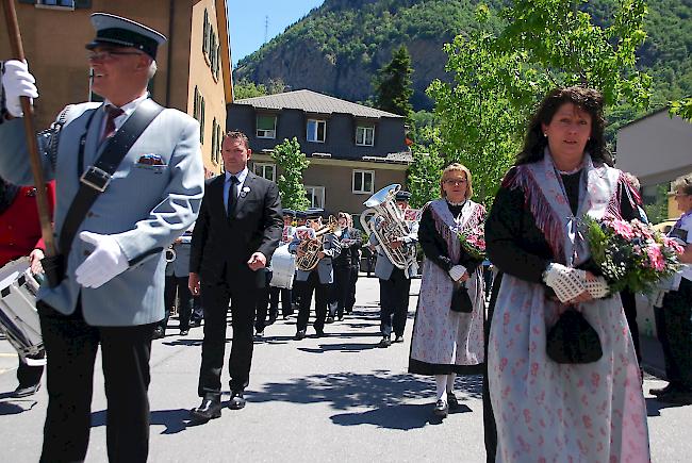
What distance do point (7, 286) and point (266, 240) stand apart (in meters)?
2.03

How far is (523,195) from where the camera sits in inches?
140

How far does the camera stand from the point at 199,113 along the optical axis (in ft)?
78.5

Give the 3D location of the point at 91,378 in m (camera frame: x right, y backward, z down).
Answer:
(-1.15, -3.22, 0.66)

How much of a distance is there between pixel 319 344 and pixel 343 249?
3.31 m

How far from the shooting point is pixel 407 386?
296 inches

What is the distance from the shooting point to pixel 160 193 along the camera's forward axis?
3244mm

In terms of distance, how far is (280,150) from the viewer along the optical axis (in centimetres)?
4294

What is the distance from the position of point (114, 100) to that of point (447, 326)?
379cm

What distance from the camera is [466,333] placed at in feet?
20.6

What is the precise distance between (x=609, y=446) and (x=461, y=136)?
19545mm

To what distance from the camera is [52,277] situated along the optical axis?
3.08 meters

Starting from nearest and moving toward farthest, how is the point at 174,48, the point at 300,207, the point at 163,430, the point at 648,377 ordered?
the point at 163,430
the point at 648,377
the point at 174,48
the point at 300,207

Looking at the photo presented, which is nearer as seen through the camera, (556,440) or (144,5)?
(556,440)

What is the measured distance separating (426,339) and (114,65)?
387cm

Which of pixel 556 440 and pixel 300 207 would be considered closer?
pixel 556 440

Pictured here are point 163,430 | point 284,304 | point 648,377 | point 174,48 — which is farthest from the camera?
point 174,48

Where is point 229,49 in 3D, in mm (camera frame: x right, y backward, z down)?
(-5627, -34406, -8787)

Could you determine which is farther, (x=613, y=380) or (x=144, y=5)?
(x=144, y=5)

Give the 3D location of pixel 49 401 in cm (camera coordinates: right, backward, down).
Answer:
(-131, -314, 75)

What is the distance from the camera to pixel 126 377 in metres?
3.19

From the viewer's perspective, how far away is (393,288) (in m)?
10.7

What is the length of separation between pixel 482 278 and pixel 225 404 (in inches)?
101
